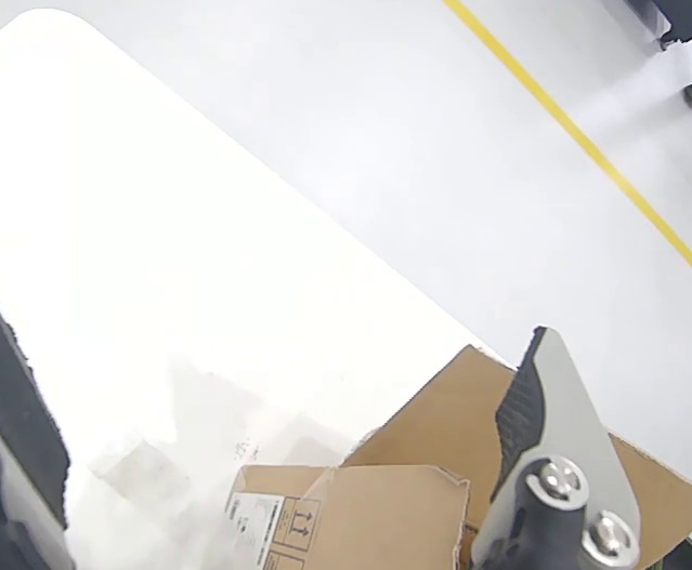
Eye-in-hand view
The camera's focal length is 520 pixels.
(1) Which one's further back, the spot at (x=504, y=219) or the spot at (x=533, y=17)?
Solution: spot at (x=533, y=17)
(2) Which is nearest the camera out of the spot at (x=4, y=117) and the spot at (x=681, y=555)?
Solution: spot at (x=4, y=117)
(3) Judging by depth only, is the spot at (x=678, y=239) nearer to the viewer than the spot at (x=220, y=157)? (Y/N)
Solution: N
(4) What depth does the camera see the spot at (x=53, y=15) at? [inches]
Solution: 18.8
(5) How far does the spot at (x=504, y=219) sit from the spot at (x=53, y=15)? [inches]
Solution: 65.5
